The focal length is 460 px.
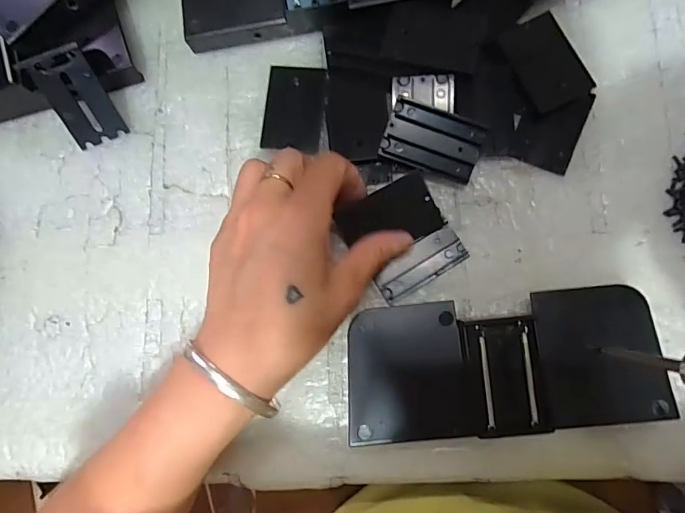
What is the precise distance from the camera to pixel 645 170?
0.890 feet

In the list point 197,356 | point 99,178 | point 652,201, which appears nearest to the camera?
point 197,356

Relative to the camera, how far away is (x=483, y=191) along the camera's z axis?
277 mm

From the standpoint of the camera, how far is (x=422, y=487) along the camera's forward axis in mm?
317

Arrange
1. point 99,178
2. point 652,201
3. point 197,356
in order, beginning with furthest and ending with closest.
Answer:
point 99,178, point 652,201, point 197,356

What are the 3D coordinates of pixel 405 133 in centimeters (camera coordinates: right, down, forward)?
(3.7, -7.1, 26.5)

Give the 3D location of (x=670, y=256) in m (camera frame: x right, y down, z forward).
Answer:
(0.188, 0.000, 0.263)

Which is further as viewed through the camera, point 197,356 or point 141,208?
point 141,208

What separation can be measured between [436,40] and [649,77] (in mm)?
131

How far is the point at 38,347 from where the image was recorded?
0.282 metres

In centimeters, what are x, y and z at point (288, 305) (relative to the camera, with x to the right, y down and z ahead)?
(-2.4, 2.2, 20.6)

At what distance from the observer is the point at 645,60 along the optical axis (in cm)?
27.9

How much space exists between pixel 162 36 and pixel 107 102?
6.4cm

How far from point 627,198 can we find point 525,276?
76 mm

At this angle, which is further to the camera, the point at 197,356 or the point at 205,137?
the point at 205,137

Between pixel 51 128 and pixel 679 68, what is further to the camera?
pixel 51 128

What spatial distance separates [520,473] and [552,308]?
0.094 meters

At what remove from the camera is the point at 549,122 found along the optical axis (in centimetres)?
27.5

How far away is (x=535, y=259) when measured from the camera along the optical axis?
10.56 inches

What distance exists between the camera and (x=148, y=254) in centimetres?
28.7

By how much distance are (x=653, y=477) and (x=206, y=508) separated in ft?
2.256

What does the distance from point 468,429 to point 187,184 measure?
0.714ft

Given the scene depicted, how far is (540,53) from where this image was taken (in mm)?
272
